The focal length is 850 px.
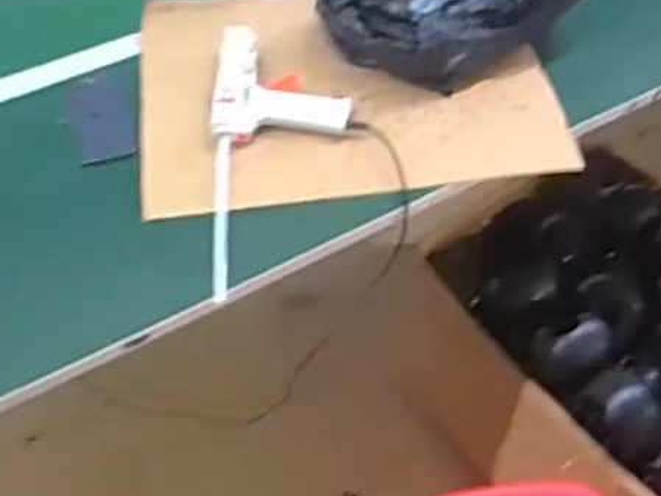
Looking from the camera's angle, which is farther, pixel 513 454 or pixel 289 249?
pixel 513 454

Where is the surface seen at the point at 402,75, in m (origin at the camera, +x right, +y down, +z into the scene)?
(0.092, -0.216, 1.053)

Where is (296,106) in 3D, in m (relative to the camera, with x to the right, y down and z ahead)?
(-0.039, -0.169, 1.012)

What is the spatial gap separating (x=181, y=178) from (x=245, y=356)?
0.409 m

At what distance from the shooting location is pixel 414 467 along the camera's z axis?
135.4 cm

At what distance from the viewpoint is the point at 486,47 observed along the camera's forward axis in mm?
1073

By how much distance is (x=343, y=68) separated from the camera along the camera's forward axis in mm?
1075

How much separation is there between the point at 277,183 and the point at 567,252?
2.280 feet

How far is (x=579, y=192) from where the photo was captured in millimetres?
1520

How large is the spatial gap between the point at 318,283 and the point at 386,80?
388mm

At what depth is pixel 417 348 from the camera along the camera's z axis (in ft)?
4.420

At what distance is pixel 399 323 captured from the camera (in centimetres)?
134.5

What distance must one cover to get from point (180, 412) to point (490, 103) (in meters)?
0.637

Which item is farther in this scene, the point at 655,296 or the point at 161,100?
the point at 655,296

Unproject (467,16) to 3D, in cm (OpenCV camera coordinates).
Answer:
(17.4, -29.1, 105.3)

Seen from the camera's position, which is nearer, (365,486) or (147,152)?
(147,152)

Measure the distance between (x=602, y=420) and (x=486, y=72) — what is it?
0.541 meters

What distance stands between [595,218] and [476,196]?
233 mm

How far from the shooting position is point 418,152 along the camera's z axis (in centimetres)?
98.7

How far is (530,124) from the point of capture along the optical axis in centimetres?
101.8

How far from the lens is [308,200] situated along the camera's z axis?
950mm
